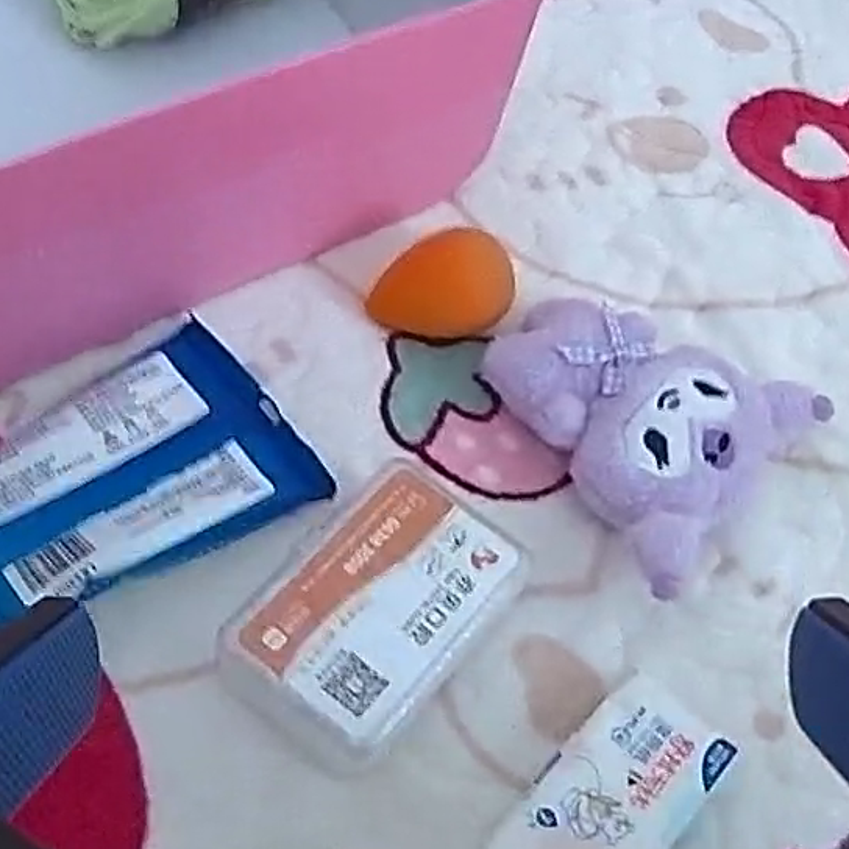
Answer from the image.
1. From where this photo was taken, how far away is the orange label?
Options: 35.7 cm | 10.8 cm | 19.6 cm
35.7 cm
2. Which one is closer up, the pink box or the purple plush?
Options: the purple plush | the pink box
the pink box
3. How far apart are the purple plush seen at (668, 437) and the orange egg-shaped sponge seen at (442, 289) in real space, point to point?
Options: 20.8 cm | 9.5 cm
9.5 cm
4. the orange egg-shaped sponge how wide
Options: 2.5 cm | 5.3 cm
5.3 cm
